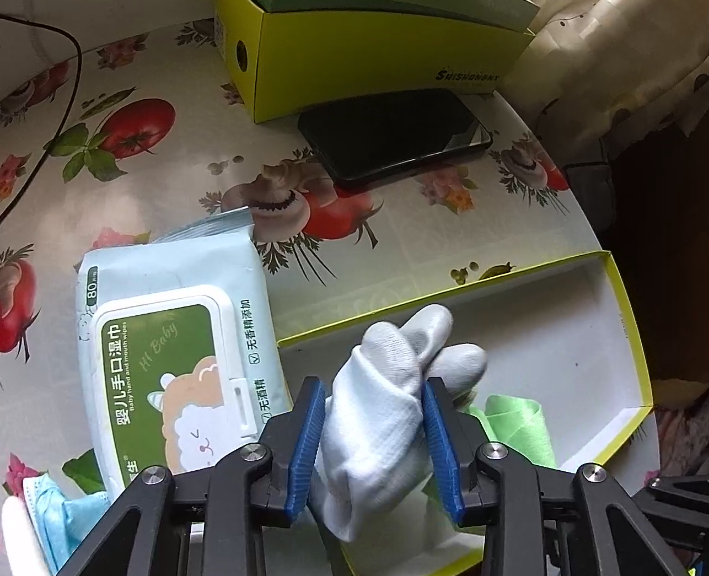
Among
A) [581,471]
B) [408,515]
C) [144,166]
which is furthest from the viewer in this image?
[144,166]

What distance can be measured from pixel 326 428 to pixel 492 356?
14.4 centimetres

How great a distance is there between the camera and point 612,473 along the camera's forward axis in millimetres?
208

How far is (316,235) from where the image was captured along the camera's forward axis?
0.693 ft

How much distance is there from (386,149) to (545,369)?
0.202 metres

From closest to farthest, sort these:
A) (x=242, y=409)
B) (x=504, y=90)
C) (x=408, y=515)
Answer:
(x=242, y=409), (x=408, y=515), (x=504, y=90)

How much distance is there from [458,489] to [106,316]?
0.446ft

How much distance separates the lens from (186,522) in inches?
2.48

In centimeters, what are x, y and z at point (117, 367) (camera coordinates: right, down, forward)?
(-9.0, 2.9, 10.2)

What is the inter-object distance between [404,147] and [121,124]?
9.17 inches

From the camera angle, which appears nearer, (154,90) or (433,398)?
(433,398)

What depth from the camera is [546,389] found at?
212 mm

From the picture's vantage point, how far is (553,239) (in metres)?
0.267

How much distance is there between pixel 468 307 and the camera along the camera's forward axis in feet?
0.708

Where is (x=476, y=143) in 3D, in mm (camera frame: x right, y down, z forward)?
(107, -130, 267)

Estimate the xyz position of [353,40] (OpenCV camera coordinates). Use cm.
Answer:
(-0.3, -17.1, 18.8)

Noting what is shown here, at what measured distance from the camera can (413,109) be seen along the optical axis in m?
0.261

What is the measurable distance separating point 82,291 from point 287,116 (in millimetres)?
196

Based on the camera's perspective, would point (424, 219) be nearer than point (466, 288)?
No

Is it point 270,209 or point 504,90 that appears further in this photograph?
point 504,90

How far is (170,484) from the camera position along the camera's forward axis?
2.50 inches

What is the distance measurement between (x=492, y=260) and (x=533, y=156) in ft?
0.517

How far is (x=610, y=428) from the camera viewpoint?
211 millimetres
